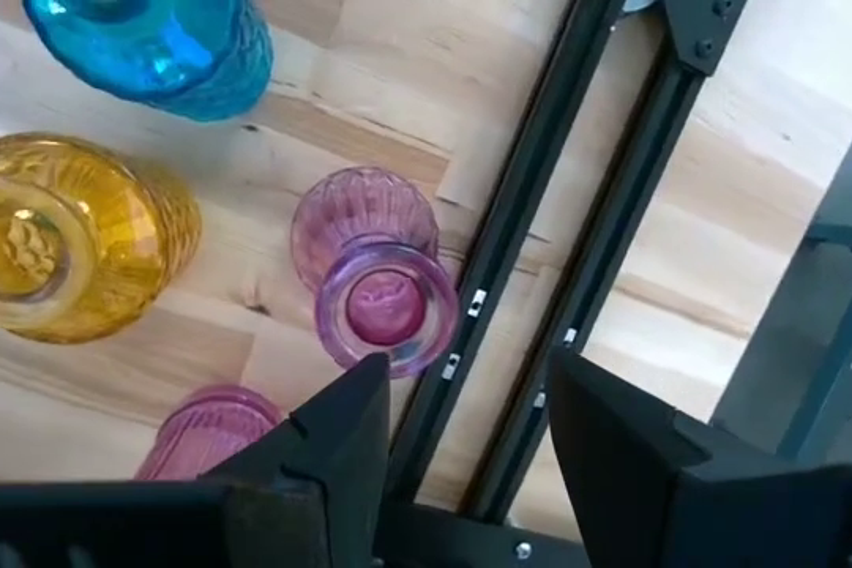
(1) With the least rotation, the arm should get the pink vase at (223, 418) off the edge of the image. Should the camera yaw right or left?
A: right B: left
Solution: A: right
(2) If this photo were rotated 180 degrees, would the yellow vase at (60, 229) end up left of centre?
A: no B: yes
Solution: A: no
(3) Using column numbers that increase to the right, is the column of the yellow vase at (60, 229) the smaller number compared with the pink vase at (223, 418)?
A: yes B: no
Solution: A: yes
